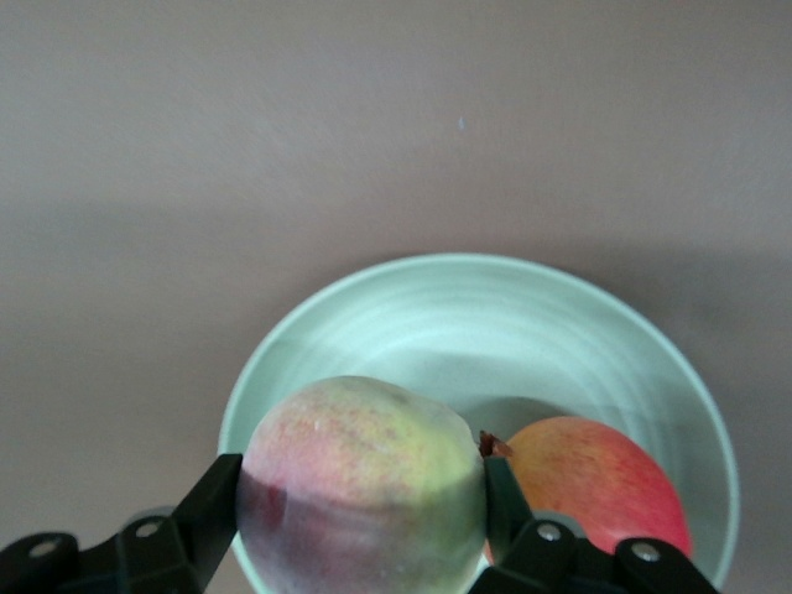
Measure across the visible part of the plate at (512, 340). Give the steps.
True size ≈ 20.3 cm
Opposite edges: (273, 328), (733, 454)
Size in the image = √((733 - 273)² + (454 - 328)²) = 477 px
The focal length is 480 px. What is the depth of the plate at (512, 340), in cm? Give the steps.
Depth = focal length · true size / size in the image = 480 · 20.3 / 477 = 20.4 cm
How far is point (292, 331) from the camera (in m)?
0.21
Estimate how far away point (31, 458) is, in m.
0.28
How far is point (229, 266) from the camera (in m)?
0.24
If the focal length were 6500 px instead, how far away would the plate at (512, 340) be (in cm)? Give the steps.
Depth = focal length · true size / size in the image = 6500 · 20.3 / 477 = 276.6 cm
